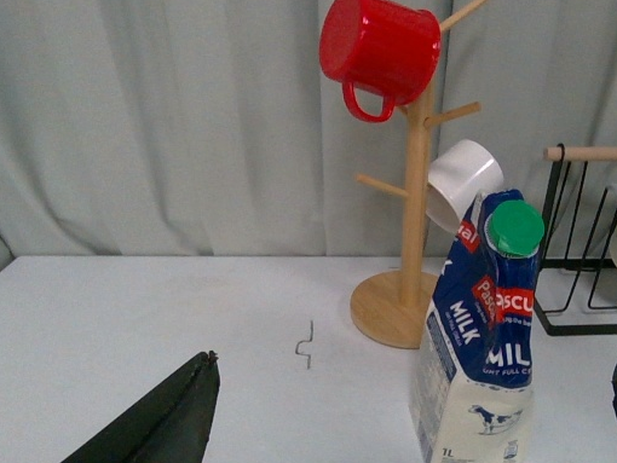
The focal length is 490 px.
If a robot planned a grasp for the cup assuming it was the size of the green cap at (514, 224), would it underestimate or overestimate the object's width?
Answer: underestimate
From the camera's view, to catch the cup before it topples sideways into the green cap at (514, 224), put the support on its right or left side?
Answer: right
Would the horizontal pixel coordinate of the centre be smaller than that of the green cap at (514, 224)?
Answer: yes
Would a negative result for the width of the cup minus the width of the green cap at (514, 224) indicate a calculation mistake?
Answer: yes
